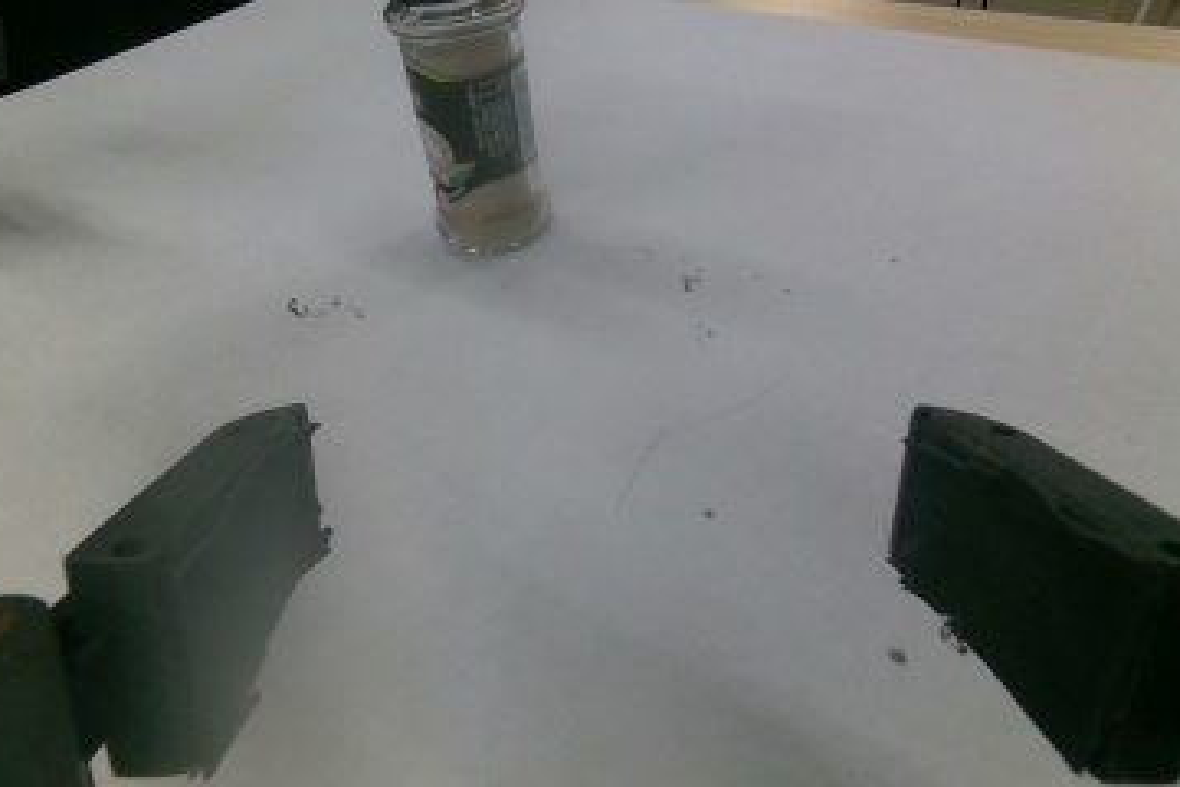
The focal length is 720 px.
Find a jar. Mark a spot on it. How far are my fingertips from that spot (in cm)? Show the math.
Where the fingertips would meet: pixel (596, 434), depth ≈ 11.2 cm
Jar: pixel (457, 34), depth ≈ 19.8 cm
Ahead = object depth − fingertip depth = 19.8 − 11.2 = 8.6 cm
Right of the fingertips ≈ -3.2 cm
Down from the fingertips ≈ -10.6 cm
Total distance = √(ahead² + right² + down²) = √(8.6² + (-3.2)² + (-10.6)²) = 14.0 cm
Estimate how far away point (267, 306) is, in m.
0.244
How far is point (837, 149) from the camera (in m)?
0.271
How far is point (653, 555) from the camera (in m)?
0.157
